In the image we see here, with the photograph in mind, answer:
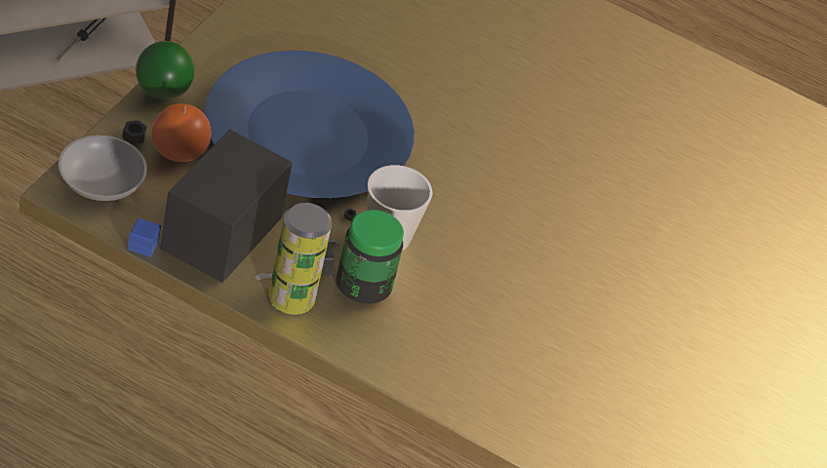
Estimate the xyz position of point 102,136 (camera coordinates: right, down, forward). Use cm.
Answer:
(-36.2, -11.3, 266.2)

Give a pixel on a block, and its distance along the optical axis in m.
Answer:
[144, 237], 2.561 m

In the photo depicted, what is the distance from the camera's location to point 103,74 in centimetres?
402.0

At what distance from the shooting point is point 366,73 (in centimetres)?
282.5

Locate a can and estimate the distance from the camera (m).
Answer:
(299, 258), 2.486 m

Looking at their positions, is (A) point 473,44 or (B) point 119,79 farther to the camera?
(B) point 119,79

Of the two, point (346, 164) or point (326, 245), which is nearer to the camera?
point (326, 245)

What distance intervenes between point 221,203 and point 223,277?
9.1cm

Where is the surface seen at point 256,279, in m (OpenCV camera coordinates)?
(-0.177, 0.051, 2.585)

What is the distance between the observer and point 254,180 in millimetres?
2559

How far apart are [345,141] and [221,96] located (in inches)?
6.28

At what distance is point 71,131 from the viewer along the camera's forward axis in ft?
12.827

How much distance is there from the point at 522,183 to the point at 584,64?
250mm

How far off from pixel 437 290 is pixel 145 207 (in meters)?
0.349

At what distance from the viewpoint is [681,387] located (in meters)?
2.585

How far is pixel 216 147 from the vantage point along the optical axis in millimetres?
2585

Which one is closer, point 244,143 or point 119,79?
point 244,143

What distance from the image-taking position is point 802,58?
14.409ft

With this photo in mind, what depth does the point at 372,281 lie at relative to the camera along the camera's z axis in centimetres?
255.4
